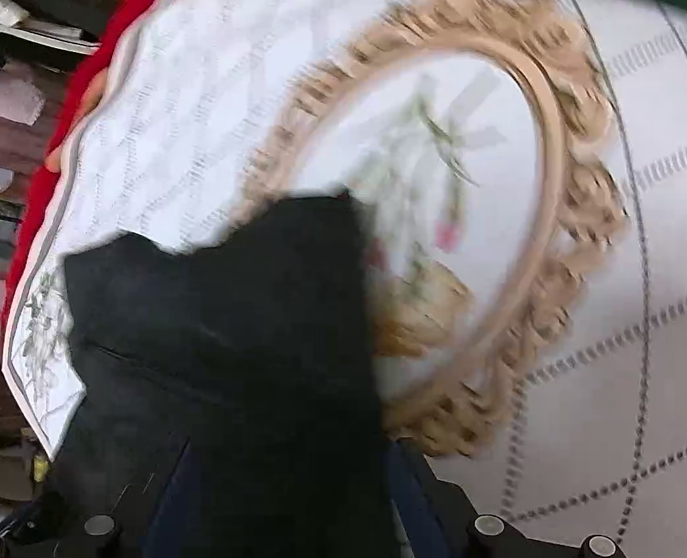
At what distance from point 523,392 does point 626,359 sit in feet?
0.168

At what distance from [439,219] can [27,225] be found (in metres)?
0.630

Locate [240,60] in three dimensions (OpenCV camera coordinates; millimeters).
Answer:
(-85, -203, 321)

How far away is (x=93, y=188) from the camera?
42.9 centimetres

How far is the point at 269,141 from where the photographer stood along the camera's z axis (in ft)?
0.923

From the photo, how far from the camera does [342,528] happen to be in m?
0.176

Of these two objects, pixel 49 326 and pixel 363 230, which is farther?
pixel 49 326

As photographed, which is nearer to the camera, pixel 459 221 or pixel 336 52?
pixel 459 221

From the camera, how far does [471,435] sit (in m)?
0.172

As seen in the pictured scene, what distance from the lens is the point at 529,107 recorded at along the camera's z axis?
0.592 feet

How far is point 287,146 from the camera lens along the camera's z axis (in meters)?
0.269

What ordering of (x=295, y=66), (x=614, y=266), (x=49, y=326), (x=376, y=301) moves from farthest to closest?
(x=49, y=326) → (x=295, y=66) → (x=376, y=301) → (x=614, y=266)

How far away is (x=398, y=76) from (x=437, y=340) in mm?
160

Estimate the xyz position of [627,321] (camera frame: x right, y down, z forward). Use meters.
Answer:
(0.125, 0.012, 0.145)

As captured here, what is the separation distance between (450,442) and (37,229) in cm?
61.6

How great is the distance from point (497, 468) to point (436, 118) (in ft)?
0.591

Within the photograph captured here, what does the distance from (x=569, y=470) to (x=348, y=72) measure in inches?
10.41

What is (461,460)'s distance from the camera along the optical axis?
171 mm

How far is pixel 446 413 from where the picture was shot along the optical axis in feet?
0.593

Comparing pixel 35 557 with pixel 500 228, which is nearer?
pixel 35 557

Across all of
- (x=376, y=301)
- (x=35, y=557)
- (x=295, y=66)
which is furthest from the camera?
(x=295, y=66)

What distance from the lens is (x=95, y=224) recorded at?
0.415 metres

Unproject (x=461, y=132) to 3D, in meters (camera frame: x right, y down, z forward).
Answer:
(0.064, -0.079, 0.198)
